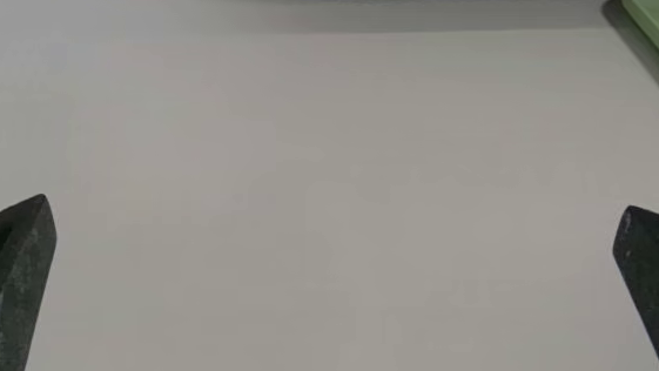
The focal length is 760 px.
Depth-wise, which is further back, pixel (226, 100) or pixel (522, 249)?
pixel (226, 100)

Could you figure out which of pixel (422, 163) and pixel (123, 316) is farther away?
pixel (422, 163)

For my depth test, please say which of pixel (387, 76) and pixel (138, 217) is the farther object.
pixel (387, 76)

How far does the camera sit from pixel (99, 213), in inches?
11.9

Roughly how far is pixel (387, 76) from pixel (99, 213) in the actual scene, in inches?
6.6

